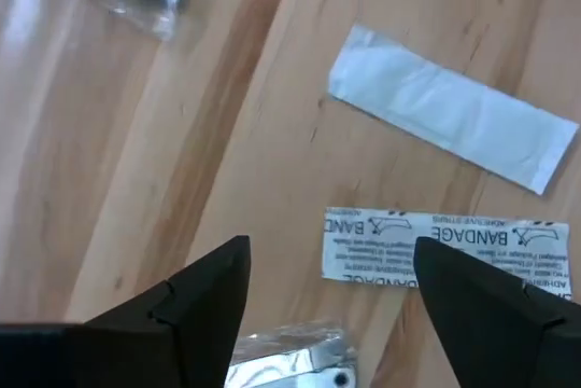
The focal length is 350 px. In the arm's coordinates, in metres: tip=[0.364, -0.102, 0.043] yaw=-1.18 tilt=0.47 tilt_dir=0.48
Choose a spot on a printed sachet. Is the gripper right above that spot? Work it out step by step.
Printed sachet: pixel (384, 248)
Going straight down, the gripper lands at: (329, 254)
Offset right in the image ~ 0.020 m
Offset up in the image ~ 0.002 m
Image right, in the arm's axes = (cos(yaw), sin(yaw)) = (cos(-1.18), sin(-1.18)) = (0.381, -0.925)
Image up, in the arm's axes = (-sin(yaw), cos(yaw)) = (0.925, 0.381)
Move = offset right * image right + offset up * image up = 0.020 * (0.381, -0.925) + 0.002 * (0.925, 0.381) = (0.009, -0.018) m
Goal = tip + move = (0.364, -0.102) + (0.009, -0.018) = (0.373, -0.120) m
Length of the move = sqrt(0.009**2 + (-0.018)**2) = 0.02012 m
Lined up (within 0.02 m)? 0.02012 >= 0.02, so no
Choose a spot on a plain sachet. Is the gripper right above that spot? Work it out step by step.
Plain sachet: pixel (451, 110)
Going straight down, the gripper lands at: (329, 254)
Offset right in the image ~ 0.046 m
Offset up in the image ~ 0.054 m
Image right, in the arm's axes = (cos(yaw), sin(yaw)) = (cos(-1.18), sin(-1.18)) = (0.381, -0.925)
Image up, in the arm's axes = (-sin(yaw), cos(yaw)) = (0.925, 0.381)
Move = offset right * image right + offset up * image up = 0.046 * (0.381, -0.925) + 0.054 * (0.925, 0.381) = (0.067, -0.022) m
Goal = tip + move = (0.364, -0.102) + (0.067, -0.022) = (0.431, -0.124) m
Length of the move = sqrt(0.067**2 + (-0.022)**2) = 0.071 m
Lined up (within 0.02 m)? 0.071 >= 0.02, so no
